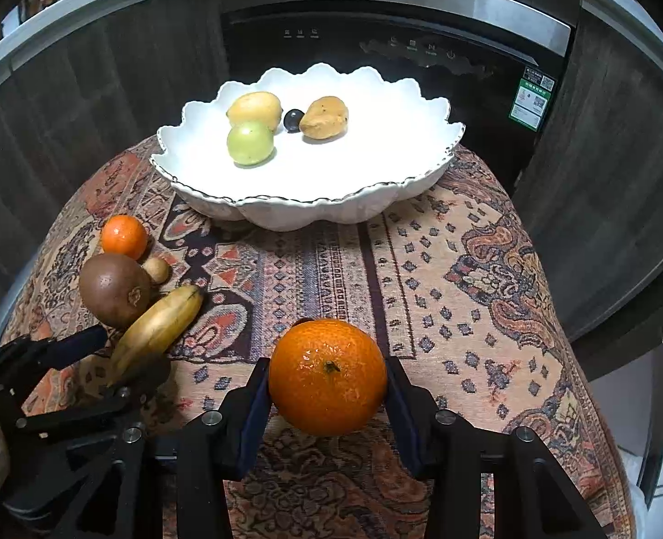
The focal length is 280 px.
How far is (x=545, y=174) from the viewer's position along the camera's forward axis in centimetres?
31.2

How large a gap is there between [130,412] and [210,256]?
5.52 inches

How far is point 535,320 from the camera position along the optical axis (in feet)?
0.562

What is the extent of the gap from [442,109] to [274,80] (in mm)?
214

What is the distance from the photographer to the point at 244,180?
258mm

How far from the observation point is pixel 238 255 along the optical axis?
213 millimetres

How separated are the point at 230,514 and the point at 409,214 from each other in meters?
0.257

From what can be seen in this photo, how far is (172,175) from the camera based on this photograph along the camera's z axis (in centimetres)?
18.3

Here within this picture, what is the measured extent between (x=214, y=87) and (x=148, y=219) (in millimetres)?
458

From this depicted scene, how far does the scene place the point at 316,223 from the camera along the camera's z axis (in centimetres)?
22.9

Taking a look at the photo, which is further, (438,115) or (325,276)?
(438,115)

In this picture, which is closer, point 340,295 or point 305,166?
point 340,295

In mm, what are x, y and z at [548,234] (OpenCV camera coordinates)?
(368, -67, 376)

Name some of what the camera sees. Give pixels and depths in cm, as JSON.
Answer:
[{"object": "patterned tabletop", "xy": [459, 295], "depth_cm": 18.8}, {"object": "white bowl", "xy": [345, 204], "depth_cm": 15.9}, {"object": "banana", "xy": [158, 327], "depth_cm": 15.3}]

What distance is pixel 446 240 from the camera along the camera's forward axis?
21.8 cm

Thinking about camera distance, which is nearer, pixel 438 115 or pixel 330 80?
pixel 438 115

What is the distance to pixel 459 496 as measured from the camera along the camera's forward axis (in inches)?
1.64

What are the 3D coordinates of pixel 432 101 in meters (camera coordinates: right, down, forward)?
(0.106, -0.179, 0.248)
